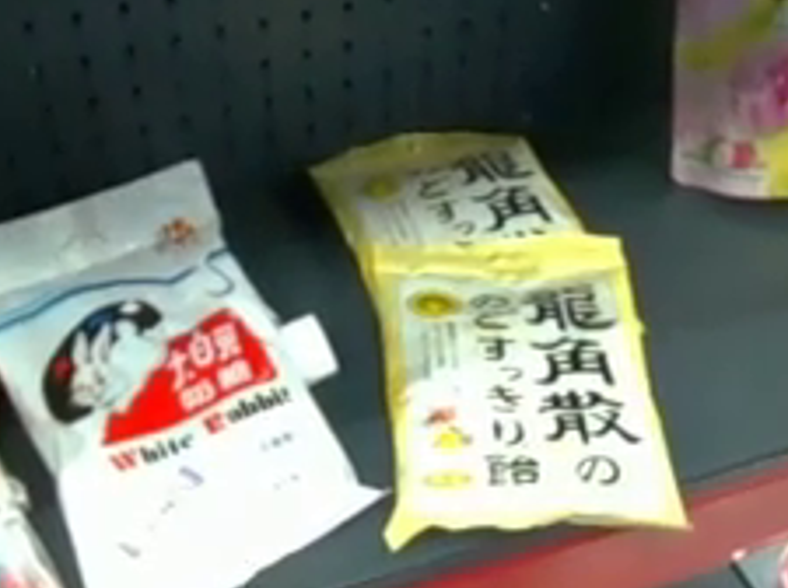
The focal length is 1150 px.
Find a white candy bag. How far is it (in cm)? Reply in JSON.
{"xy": [152, 376], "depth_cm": 52.3}
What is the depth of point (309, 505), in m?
0.51
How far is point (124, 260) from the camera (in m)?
0.56
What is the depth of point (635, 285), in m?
0.63
